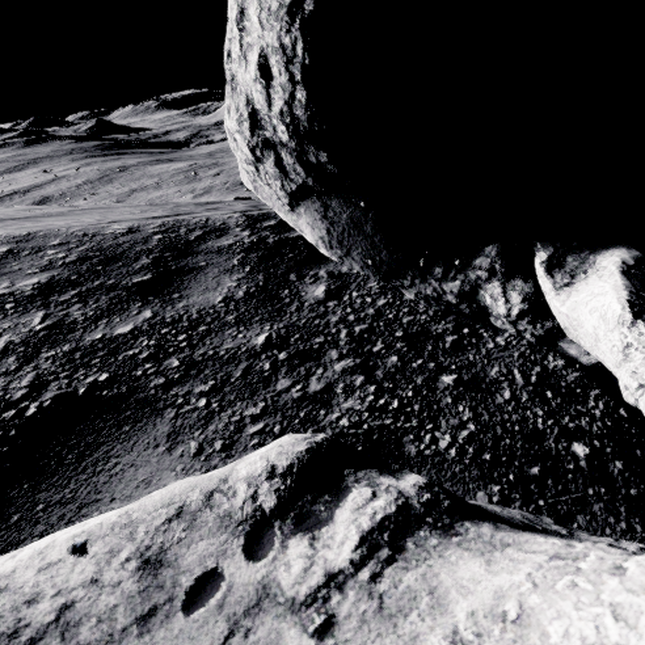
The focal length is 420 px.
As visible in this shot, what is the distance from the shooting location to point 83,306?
8.15 feet

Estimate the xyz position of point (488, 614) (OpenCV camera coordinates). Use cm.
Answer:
(22, 39, 58)

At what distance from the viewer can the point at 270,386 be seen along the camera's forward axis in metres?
1.75

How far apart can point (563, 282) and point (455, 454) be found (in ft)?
2.34

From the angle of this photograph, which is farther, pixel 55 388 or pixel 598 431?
pixel 55 388

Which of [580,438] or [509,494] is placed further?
[580,438]

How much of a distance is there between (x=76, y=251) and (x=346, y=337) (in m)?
2.44

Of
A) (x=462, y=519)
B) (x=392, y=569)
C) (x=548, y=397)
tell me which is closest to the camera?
(x=392, y=569)

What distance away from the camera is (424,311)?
2.21 metres

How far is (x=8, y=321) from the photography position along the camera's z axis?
2.36m

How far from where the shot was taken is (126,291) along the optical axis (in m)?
2.63

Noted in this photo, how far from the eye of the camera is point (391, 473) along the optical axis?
0.92m

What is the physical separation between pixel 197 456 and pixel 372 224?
48.3 inches

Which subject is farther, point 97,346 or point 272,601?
point 97,346

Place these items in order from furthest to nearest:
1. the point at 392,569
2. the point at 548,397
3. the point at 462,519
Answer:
the point at 548,397
the point at 462,519
the point at 392,569

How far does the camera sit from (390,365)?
1.82 m

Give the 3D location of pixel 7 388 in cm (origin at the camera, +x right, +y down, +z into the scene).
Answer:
(-130, 26, 185)

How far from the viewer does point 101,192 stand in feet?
259

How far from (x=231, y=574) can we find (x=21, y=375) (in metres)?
1.62

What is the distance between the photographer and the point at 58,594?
81 cm

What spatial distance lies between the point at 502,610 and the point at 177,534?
597mm

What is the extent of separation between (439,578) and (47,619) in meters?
0.66

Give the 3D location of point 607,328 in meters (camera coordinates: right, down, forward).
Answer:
(0.81, 0.01, 1.14)
